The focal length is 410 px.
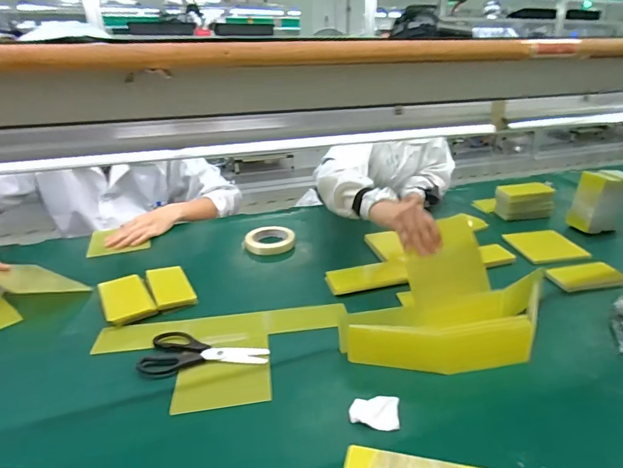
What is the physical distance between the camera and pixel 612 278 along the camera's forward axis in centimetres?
77.4

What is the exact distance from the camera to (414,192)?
43.32 inches

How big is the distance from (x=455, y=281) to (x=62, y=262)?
2.923 ft

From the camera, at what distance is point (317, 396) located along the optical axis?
57.8 cm

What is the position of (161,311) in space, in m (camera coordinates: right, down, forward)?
(-0.269, 0.139, 0.765)

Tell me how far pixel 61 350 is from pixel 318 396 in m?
0.420

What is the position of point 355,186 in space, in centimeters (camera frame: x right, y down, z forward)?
(8.9, -9.4, 81.9)

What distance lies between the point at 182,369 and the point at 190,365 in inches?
0.47

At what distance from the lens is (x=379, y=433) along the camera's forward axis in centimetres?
51.3

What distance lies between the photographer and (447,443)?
50.0 cm

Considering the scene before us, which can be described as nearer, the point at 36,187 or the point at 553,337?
the point at 553,337

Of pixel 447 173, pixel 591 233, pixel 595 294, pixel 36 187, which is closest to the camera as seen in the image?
pixel 595 294

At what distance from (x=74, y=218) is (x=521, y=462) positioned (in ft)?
3.768

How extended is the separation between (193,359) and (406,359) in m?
0.325

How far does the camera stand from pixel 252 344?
0.674 m

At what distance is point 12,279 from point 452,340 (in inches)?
32.13

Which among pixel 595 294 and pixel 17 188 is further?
pixel 17 188

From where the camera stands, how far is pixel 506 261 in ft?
2.911

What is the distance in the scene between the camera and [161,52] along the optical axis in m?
0.312

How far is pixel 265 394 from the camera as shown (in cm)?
58.6

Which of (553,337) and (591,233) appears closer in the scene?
(553,337)

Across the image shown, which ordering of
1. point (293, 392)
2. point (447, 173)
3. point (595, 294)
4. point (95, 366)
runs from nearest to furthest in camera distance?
point (293, 392), point (95, 366), point (595, 294), point (447, 173)

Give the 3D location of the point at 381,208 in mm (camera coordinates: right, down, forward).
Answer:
(126, -45, 726)
